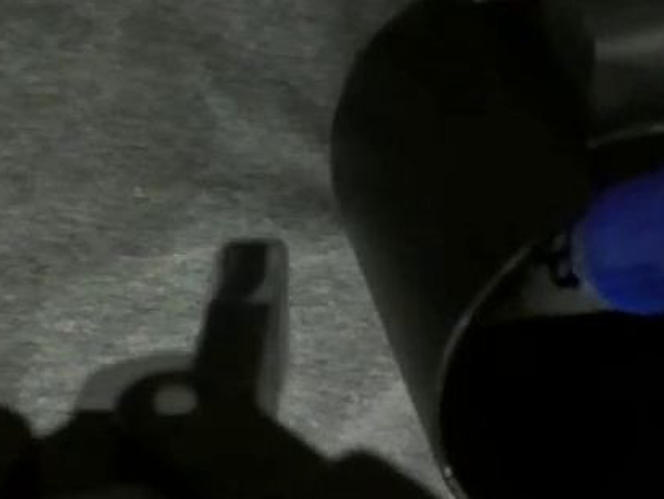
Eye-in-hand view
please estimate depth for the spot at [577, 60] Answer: 7.6 inches
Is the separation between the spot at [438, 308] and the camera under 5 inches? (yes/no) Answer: no
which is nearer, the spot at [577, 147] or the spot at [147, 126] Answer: the spot at [577, 147]
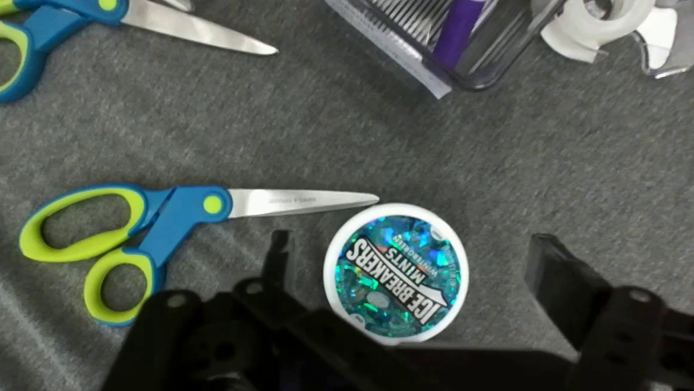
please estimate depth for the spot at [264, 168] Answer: 9.8 inches
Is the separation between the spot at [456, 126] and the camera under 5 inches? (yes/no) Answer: no
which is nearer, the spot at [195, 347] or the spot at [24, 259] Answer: the spot at [195, 347]
